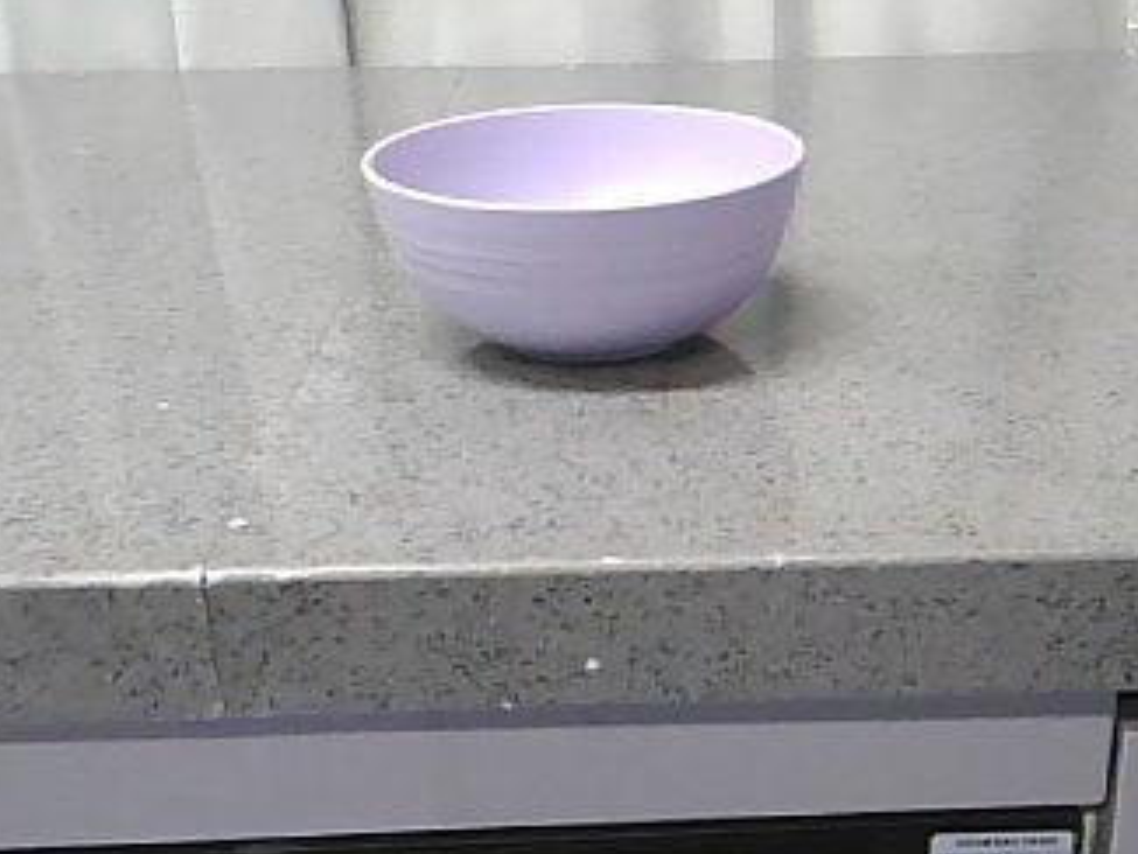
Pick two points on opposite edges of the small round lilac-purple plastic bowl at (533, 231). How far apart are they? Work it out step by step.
Actual size ≈ 11.7 cm
Opposite edges: (386, 231), (786, 231)
Size in the image = 786 − 386 = 400 px
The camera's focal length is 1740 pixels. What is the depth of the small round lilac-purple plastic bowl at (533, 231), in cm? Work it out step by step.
Depth = focal length × actual size / size in the image = 1740 × 11.7 / 400 = 50.9 cm
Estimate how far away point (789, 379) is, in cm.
52.3
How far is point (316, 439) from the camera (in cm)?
48.9
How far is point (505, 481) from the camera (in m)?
0.46
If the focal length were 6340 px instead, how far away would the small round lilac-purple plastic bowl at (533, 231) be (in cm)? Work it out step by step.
Depth = focal length × actual size / size in the image = 6340 × 11.7 / 400 = 185.4 cm
